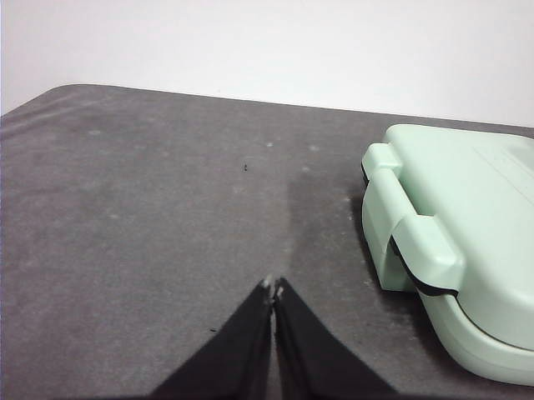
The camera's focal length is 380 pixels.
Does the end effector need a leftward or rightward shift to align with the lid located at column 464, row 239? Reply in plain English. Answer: Right, no doubt.
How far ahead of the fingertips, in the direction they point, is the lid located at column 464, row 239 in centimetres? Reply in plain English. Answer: Still 10.1 centimeters.
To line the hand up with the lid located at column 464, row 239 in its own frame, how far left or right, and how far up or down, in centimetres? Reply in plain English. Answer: It's 11.4 centimeters to the right and 3.1 centimeters down.
